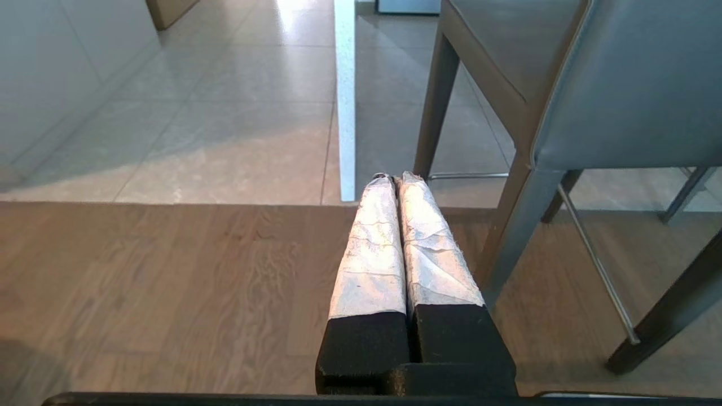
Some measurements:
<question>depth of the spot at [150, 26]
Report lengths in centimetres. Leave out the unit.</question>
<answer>170.7</answer>
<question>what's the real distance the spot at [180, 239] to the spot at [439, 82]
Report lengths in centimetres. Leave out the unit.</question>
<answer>73.7</answer>
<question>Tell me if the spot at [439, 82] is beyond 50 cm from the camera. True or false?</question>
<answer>True.</answer>
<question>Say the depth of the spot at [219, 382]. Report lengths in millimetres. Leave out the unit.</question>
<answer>691</answer>
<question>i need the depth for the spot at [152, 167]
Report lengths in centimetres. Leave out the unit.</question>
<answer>113.6</answer>
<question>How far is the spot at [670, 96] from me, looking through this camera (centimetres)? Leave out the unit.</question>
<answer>29.3</answer>
